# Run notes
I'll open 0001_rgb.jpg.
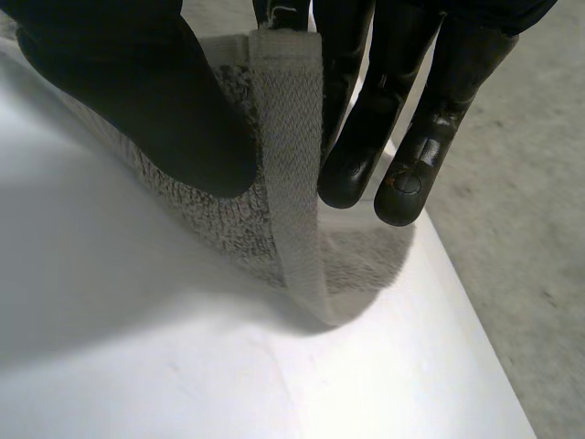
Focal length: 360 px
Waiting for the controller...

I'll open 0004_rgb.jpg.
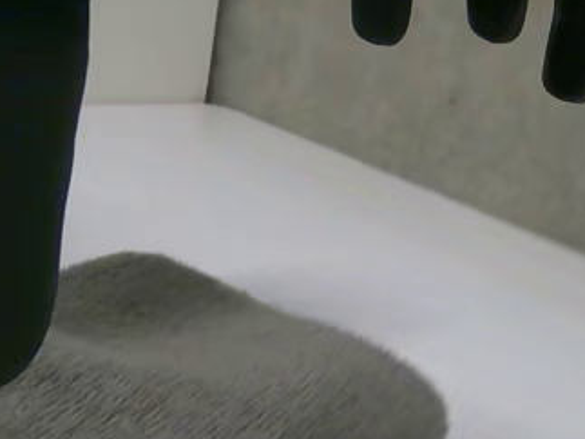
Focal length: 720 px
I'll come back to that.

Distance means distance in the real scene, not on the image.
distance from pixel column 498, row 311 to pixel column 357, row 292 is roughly 11 cm
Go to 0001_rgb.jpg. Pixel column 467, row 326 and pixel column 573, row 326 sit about 18 cm from each other.
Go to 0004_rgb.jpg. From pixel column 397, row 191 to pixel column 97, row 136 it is 31 cm.
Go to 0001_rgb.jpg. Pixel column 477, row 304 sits 61 cm from the camera.
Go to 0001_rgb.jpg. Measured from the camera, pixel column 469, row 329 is 51 cm away.
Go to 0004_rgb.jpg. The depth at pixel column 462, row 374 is 41 cm.
